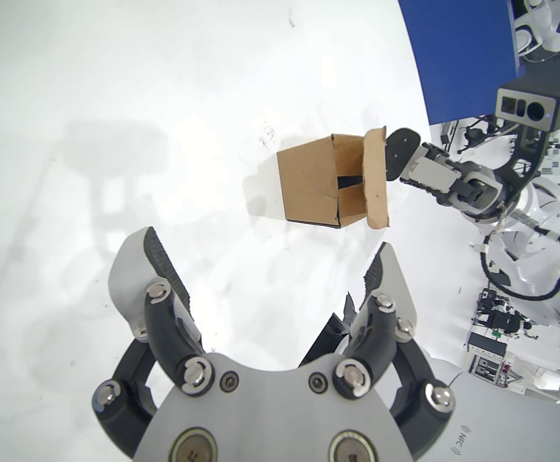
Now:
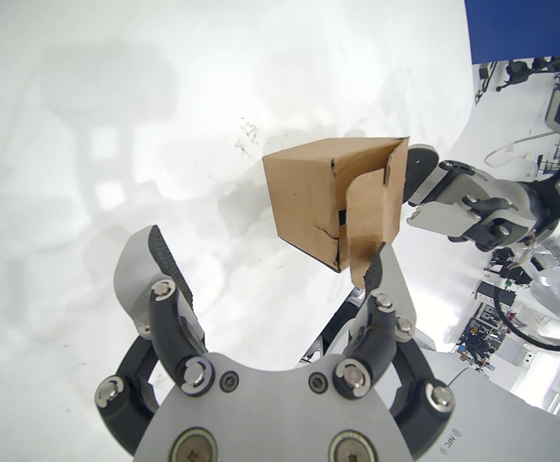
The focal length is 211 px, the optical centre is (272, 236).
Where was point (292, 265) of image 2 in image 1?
[296, 250]
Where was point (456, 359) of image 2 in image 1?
[453, 366]
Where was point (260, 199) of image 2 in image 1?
[273, 185]
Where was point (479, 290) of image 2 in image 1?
[470, 342]
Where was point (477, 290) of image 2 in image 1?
[469, 342]
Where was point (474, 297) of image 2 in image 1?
[467, 350]
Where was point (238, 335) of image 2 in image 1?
[246, 313]
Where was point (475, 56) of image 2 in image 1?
[432, 119]
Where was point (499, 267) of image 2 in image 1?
[486, 316]
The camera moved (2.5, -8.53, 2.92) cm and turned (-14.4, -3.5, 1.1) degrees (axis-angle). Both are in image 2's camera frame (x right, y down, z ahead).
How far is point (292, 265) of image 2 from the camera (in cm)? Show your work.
Same point in image 1: (296, 250)
Lens distortion: small
With the camera's turn undone = (296, 250) rotated by (14.4, 3.5, -1.1) degrees = (309, 196)
Parallax in y = 196 − 265 = -69 px
Pixels from centre = 196 − 236 = -40 px
Depth = (focal length × move down − pixels from centre × move ahead) / parallax = (211 × (-8.53) − (-40) × 2.92) / (-69) = (-1799.83 − (-116.8)) / (-69) = -1683.03 / (-69) = 24.4 cm
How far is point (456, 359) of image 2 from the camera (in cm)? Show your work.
Same point in image 1: (453, 366)
Lens distortion: too large to triangulate
Estimated depth ≈ 35.6 cm
